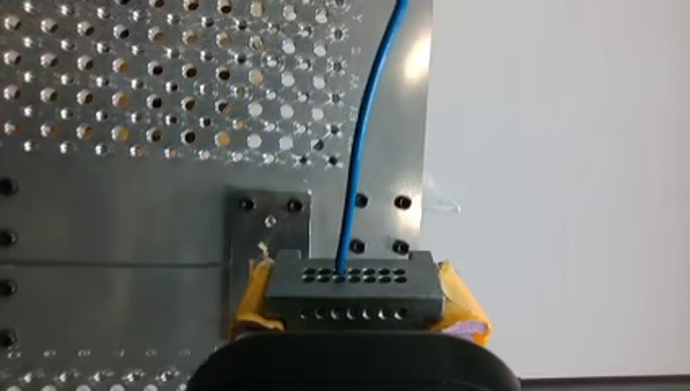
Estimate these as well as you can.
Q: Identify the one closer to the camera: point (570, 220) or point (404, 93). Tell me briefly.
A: Point (404, 93), it seems.
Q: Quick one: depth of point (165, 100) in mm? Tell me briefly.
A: It's about 301 mm away.
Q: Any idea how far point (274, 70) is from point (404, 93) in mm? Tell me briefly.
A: Roughly 85 mm in a straight line.
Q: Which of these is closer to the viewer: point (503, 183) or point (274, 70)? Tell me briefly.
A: Point (274, 70) sits closer.
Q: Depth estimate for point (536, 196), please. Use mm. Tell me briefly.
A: That's 368 mm.
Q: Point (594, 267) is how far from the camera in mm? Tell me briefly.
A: Point (594, 267) sits about 381 mm away.
